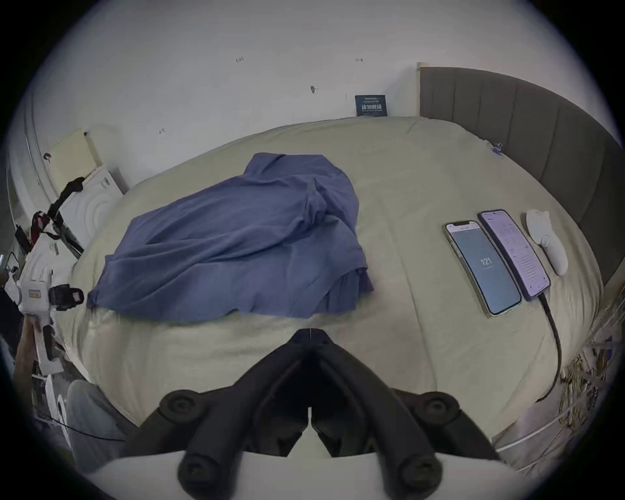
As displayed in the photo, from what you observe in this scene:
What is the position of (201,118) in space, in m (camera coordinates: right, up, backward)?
(-0.649, 0.776, -0.771)

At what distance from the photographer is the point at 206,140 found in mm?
877

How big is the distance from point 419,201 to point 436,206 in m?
0.030

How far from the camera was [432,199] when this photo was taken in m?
0.255

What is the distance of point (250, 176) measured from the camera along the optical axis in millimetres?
348

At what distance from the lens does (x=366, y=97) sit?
2.493ft

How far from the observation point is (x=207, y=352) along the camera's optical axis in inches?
6.36

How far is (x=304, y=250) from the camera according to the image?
8.13 inches

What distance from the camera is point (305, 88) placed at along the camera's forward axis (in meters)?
0.729

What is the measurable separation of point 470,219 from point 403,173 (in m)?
0.154

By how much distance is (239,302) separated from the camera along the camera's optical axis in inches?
7.13

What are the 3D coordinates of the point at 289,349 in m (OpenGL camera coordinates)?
(-0.011, -0.049, -0.082)

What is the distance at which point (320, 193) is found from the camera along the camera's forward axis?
0.241 m

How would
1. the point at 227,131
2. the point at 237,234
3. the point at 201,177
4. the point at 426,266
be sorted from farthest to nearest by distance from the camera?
1. the point at 227,131
2. the point at 201,177
3. the point at 237,234
4. the point at 426,266

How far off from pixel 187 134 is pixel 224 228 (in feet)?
3.541

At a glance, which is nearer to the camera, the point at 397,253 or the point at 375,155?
the point at 397,253

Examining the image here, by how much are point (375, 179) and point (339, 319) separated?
0.257m

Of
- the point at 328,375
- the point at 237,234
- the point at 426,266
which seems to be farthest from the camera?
the point at 237,234

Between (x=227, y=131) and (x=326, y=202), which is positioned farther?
(x=227, y=131)

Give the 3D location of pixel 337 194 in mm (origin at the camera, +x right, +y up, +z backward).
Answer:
(37, 82, -262)

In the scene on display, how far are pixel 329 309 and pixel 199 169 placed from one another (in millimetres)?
720

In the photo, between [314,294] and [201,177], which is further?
[201,177]

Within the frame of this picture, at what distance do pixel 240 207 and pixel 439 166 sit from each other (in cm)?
41.2
